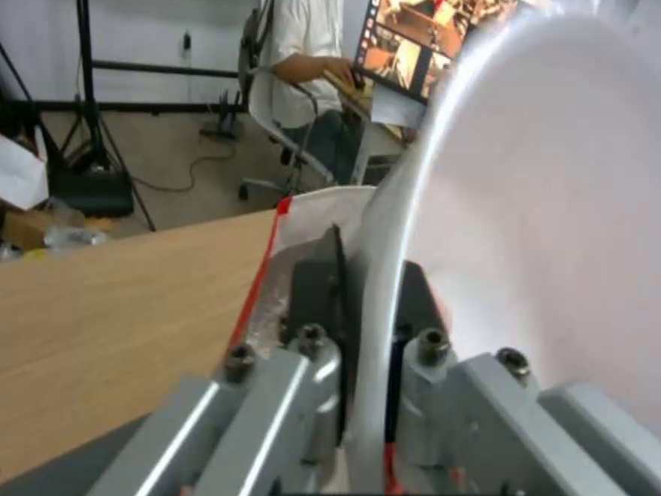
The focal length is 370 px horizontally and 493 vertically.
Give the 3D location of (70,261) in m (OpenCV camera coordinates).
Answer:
(-0.377, 0.014, 0.516)

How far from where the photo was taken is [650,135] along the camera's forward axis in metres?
0.190

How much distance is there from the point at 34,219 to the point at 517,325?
175.5 cm

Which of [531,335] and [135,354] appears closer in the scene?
[531,335]

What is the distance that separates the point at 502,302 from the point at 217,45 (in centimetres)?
299.4

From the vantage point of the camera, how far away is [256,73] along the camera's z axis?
184.3 cm

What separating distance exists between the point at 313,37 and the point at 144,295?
1.502 metres

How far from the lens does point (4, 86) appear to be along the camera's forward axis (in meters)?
2.116

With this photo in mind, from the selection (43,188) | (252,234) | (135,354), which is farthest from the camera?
(43,188)

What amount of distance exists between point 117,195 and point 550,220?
6.401ft

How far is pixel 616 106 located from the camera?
19.0cm

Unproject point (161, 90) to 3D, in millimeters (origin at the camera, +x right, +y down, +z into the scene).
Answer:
(-1248, -871, 2671)

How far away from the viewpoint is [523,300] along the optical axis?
226mm

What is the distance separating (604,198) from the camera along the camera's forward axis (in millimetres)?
208

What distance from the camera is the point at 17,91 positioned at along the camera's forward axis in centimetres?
216.4

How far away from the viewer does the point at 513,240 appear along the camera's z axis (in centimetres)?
22.1

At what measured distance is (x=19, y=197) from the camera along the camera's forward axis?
1391 millimetres

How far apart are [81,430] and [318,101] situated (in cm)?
155.8

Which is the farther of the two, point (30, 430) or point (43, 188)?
point (43, 188)

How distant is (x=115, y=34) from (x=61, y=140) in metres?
0.627

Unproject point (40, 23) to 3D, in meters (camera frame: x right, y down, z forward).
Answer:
(-1.709, -0.990, 2.110)

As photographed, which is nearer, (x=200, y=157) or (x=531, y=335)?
(x=531, y=335)

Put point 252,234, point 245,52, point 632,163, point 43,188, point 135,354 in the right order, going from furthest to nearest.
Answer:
point 245,52, point 43,188, point 252,234, point 135,354, point 632,163
